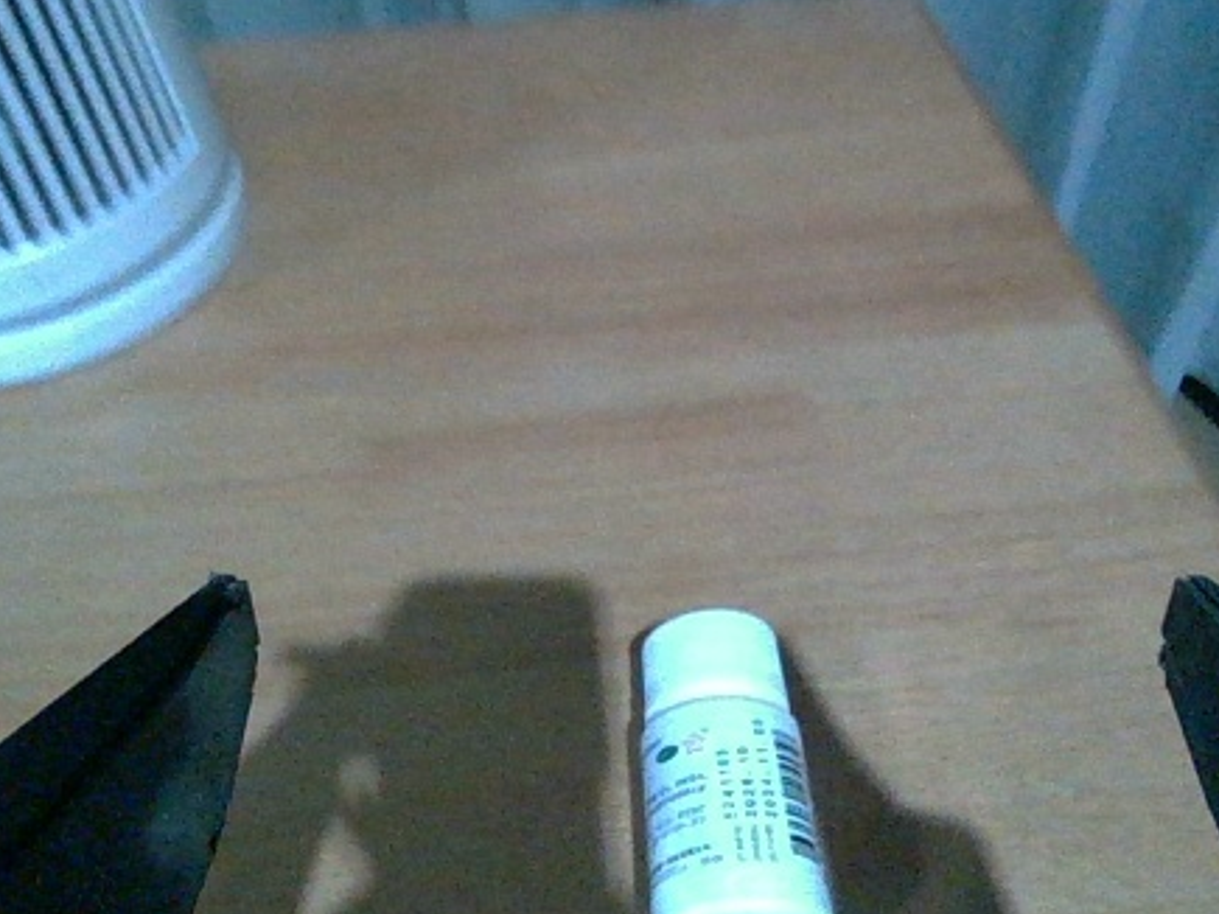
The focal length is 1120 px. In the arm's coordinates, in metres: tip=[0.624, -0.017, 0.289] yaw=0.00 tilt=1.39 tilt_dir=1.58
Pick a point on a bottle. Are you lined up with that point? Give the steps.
Bottle: at (724, 822)
Going straight down, the gripper lands: below the picture
Error right in the picture ≈ 0.004 m
Error up in the picture ≈ 0.026 m
Picture right, in the arm's axes = (cos(yaw), sin(yaw)) = (cos(0.00), sin(0.00)) = (1.000, 0.000)
Picture up, in the arm's axes = (-sin(yaw), cos(yaw)) = (0.000, 1.000)
Move = error right * picture right + error up * picture up = 0.004 * (1.000, 0.000) + 0.026 * (0.000, 1.000) = (0.004, 0.026) m
New position = tip + move = (0.624, -0.017) + (0.004, 0.026) = (0.628, 0.009) m
Distance to move = sqrt(0.004^2 + 0.026^2) = 0.026 m
Lined up (within 0.02 m)? 0.026 >= 0.02, so no
